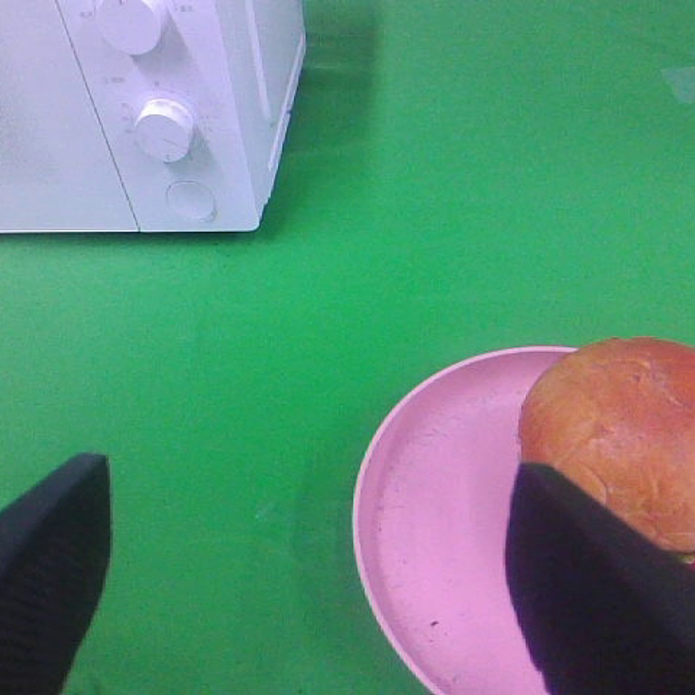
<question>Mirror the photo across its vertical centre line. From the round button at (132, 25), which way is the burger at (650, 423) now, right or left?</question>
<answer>Left.</answer>
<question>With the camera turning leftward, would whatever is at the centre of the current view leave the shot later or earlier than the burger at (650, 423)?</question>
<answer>Later.</answer>
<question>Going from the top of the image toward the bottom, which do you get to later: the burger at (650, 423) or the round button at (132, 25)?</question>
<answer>The burger.</answer>
